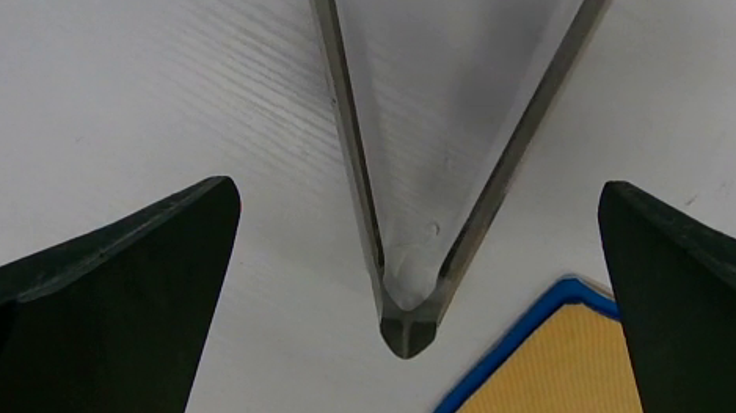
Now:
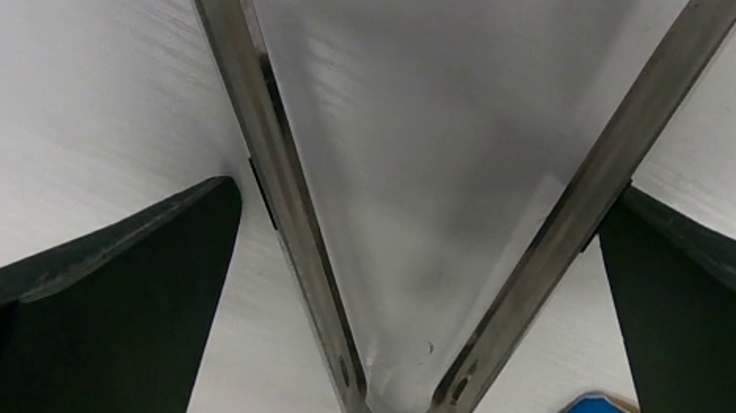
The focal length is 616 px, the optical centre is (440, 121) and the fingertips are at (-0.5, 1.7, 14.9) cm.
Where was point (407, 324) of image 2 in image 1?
[419, 206]
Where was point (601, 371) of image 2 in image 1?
[575, 252]
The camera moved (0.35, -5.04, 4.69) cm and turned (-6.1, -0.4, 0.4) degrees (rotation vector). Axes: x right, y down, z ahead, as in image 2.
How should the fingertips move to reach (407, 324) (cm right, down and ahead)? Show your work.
Same point in image 1: (419, 206)
Lens distortion: small
Corrected for the turn = (419, 206) rotated by (6.1, 0.4, -0.4) degrees = (424, 140)
Shift in y = 140 - 324 = -184 px
Pixels from centre = 140 - 121 = 19 px
Depth = (focal length · move down - pixels from centre · move ahead) / shift = (616 · (-5.04) - 19 · 4.69) / (-184) = (-3104.64 - 89.11) / (-184) = -3193.75 / (-184) = 17.4 cm
Right of the camera = (x - centre x) · depth / focal length = (407 - 440) · 17.4 / 616 = -0.9 cm
Down from the camera = (y - centre y) · depth / focal length = (324 - 121) · 17.4 / 616 = 5.7 cm
Offset = (right, down, depth) - fingertips = (-0.9, 5.7, 17.4) - (-0.5, 1.7, 14.9) = (-0.4, 4.0, 2.5) cm
If I closed now, would that point be between the fingertips? no
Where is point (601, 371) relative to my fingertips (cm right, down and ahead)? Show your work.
Same point in image 1: (575, 252)
Lens distortion: small
Corrected for the turn = (575, 252) rotated by (6.1, 0.4, -0.4) degrees = (578, 184)
Shift in y = 184 - 371 = -187 px
Pixels from centre = 184 - 121 = 63 px
Depth = (focal length · move down - pixels from centre · move ahead) / shift = (616 · (-5.04) - 63 · 4.69) / (-187) = (-3104.64 - 295.47) / (-187) = -3400.11 / (-187) = 18.2 cm
Right of the camera = (x - centre x) · depth / focal length = (601 - 440) · 18.2 / 616 = 4.8 cm
Down from the camera = (y - centre y) · depth / focal length = (371 - 121) · 18.2 / 616 = 7.4 cm
Offset = (right, down, depth) - fingertips = (4.8, 7.4, 18.2) - (-0.5, 1.7, 14.9) = (5.3, 5.7, 3.3) cm
If I closed now, would that point be between the fingertips? no
